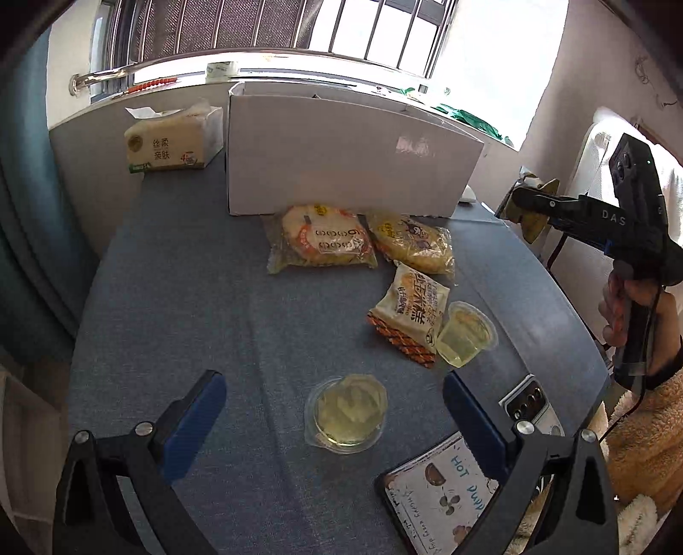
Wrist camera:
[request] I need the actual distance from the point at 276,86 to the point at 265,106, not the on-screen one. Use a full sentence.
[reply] Measured in 3D, the distance from the point at 276,86 to the point at 265,106 is 205 mm.
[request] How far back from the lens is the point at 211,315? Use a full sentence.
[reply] From the viewpoint of this photo, the point at 211,315 is 164 mm away.
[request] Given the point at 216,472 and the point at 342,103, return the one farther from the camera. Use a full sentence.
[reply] As for the point at 216,472 and the point at 342,103, the farther away is the point at 342,103.
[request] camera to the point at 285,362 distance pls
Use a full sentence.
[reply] Seen from the camera, the point at 285,362 lies at a depth of 154 mm.
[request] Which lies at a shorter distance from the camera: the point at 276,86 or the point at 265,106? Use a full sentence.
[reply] Comparing the point at 276,86 with the point at 265,106, the nearer to the camera is the point at 265,106.
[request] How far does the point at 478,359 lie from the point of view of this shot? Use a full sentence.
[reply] In camera coordinates, the point at 478,359 has a depth of 184 mm.
